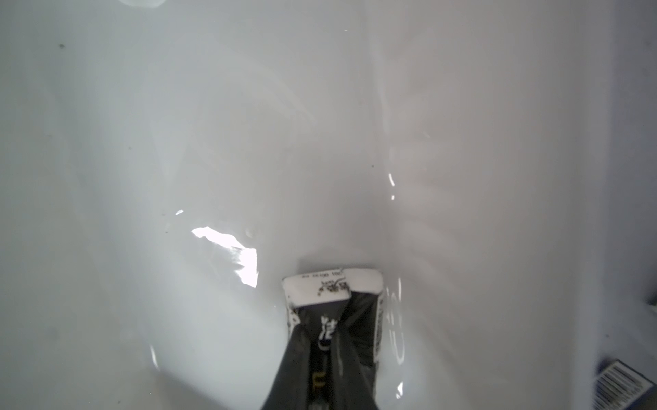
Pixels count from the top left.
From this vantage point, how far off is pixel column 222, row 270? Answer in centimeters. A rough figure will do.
11 centimeters or so.

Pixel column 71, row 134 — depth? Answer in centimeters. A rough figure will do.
I'd say 10 centimeters.

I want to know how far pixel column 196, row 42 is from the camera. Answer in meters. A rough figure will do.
Looks like 0.09 meters.

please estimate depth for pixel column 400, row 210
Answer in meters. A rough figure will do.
0.10 meters.

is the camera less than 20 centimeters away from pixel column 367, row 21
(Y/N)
Y

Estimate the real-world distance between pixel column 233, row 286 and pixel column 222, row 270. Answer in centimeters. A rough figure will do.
It's about 1 centimeter.

